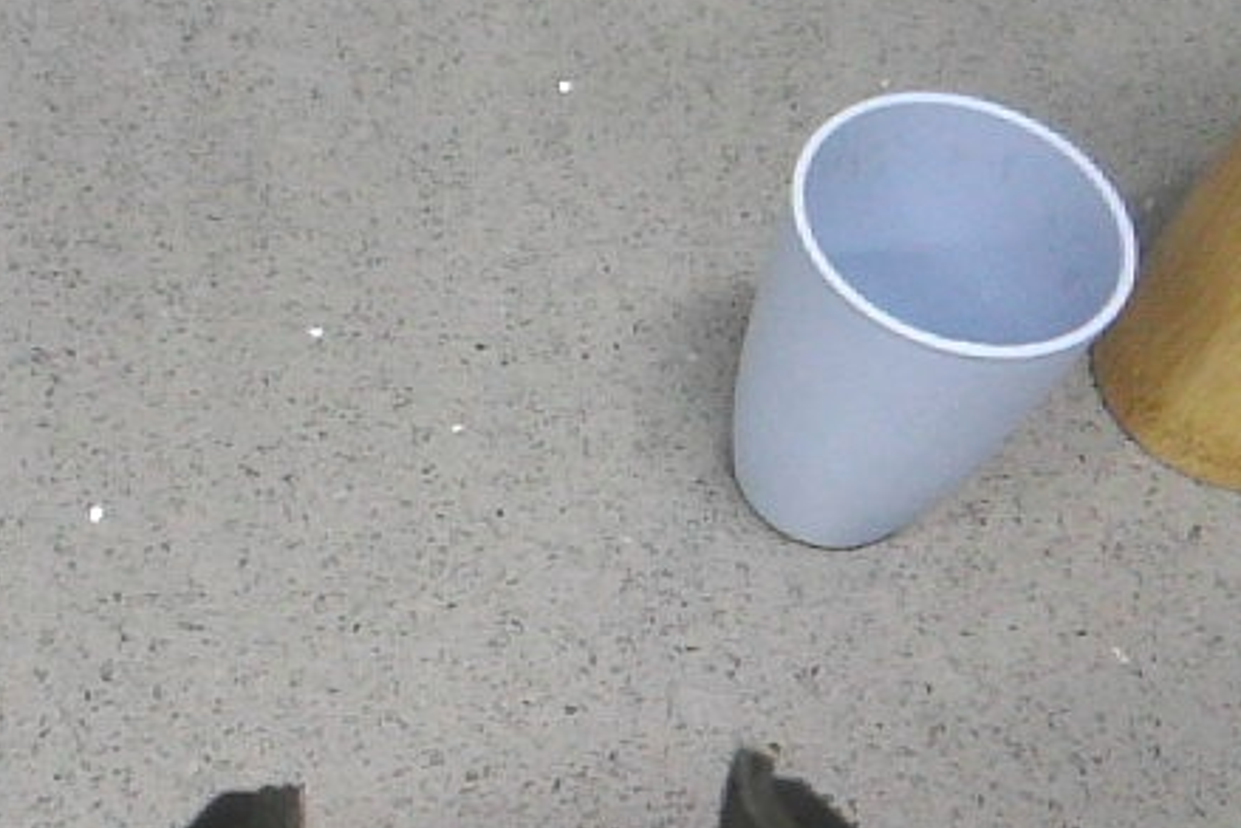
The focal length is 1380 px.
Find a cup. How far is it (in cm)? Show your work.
Location: (948, 267)
Edge pixels: (736, 468), (1056, 133)
Size in the image = sqrt((1056 - 736)^2 + (468 - 133)^2) = 463 px
True size ≈ 11.3 cm
Distance from the camera = focal length * true size / size in the image = 1380 * 11.3 / 463 = 33.7 cm
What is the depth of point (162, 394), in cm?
39.3
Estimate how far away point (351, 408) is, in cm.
39.8
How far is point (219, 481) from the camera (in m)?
0.380
